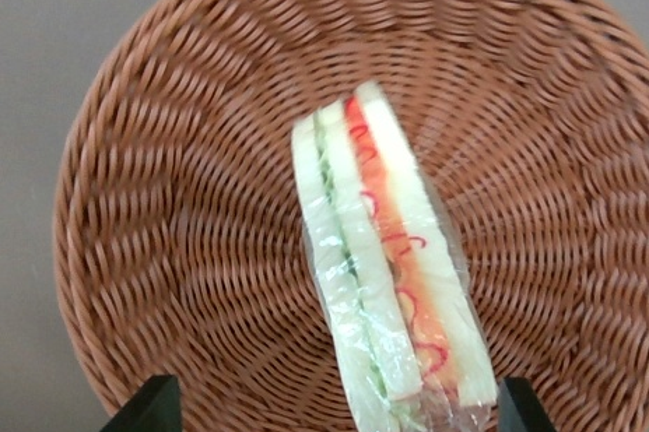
Need the left-right offset of the basket at (183,148) wrt the fingertips. Use mm. Answer in a sentence. Answer: I'd say 89 millimeters left.
What vertical jog, in the gripper frame, puts the fingertips in line with the basket at (183,148) (mm)? Tell me briefly. Answer: About 64 millimeters up.
The gripper needs to line up with the sandwich at (389,273); what side-to-side move does that take (mm)? Tell me briefly. Answer: About 14 millimeters right, I think.
Up or down, and how much, to bring the fingers in line with the sandwich at (389,273) in the wrist camera picture (mm)? Answer in a sentence. Answer: You need 25 millimeters up.
Teleop check — nudging the hand 50 millimeters forward, would it still be short of the sandwich at (389,273)? Answer yes or no. Answer: No
Along the gripper's axis, how far is the basket at (183,148) ahead of the jaws (mm)? Tell me briefly. Answer: 125 millimeters.
